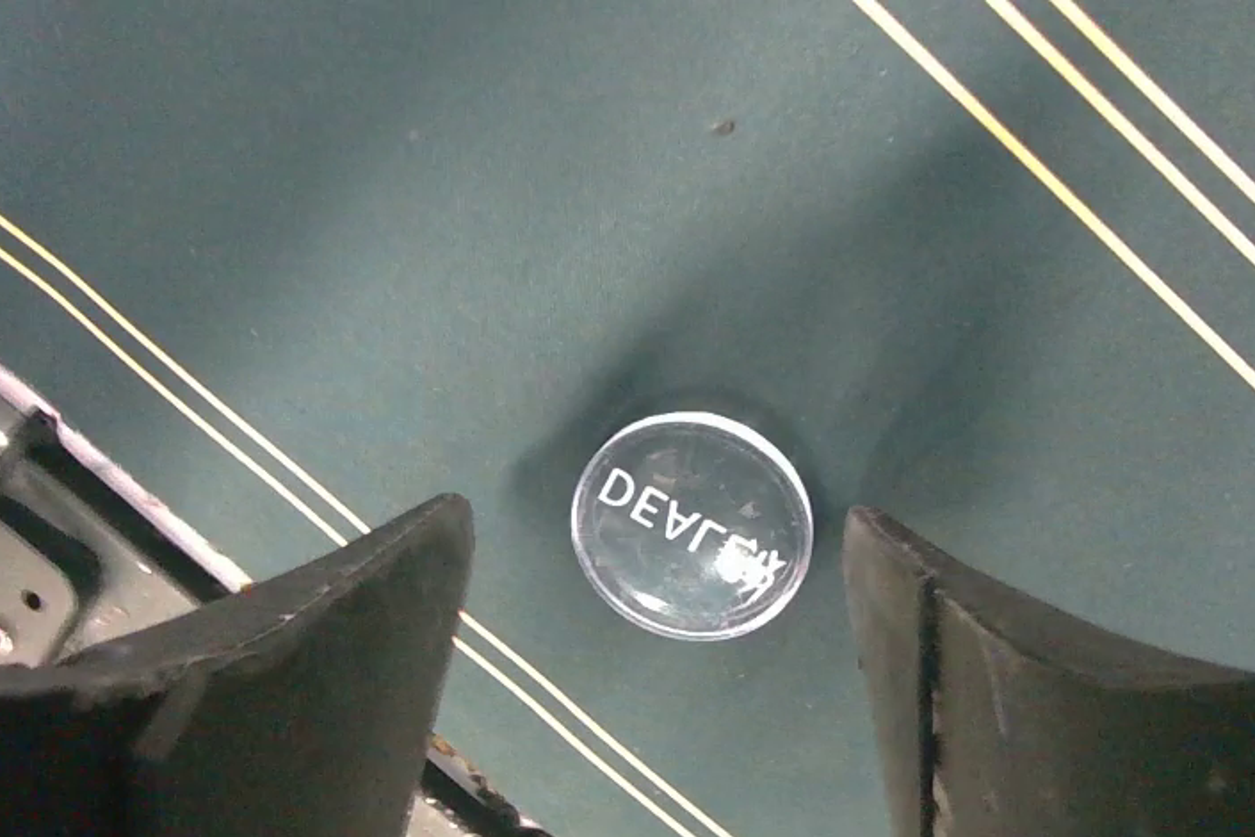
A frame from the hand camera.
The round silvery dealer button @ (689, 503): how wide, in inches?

2.0 in

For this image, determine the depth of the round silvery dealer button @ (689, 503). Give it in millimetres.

159 mm

